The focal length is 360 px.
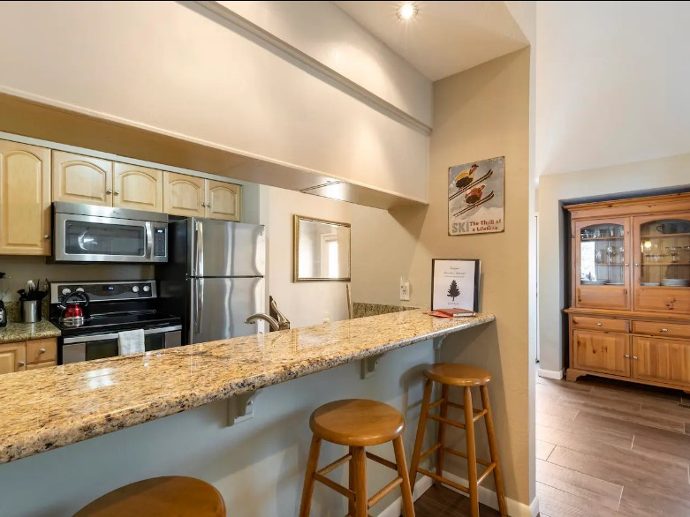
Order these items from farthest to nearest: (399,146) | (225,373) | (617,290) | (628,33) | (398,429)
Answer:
(617,290)
(399,146)
(398,429)
(225,373)
(628,33)

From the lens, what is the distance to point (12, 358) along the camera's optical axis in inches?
73.3

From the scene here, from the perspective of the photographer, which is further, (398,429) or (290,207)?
(290,207)

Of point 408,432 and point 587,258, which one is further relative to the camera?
point 587,258

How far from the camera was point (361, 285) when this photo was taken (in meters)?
2.44

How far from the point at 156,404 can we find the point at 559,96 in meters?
2.46

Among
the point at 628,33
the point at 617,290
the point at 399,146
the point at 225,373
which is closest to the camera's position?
the point at 628,33

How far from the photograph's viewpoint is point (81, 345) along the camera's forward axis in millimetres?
2108

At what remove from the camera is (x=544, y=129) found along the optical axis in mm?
3099

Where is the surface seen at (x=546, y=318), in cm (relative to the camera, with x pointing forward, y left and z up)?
(403, -223, -67)

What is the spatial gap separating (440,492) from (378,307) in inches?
42.1

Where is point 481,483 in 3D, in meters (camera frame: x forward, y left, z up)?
(1.93, -0.73, -1.20)

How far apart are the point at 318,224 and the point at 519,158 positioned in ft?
8.68

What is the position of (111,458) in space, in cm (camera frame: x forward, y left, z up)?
(89, 59, -51)

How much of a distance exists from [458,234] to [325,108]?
1.11 meters

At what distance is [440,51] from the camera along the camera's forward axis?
541 mm

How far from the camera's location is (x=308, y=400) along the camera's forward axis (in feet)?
4.60

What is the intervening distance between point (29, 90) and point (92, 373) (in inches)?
26.3

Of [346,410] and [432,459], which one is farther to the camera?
[432,459]

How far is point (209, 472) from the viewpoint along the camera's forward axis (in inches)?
42.3

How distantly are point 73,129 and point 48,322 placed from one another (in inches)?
86.6

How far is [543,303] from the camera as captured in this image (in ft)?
13.2

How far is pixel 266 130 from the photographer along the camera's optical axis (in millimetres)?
996
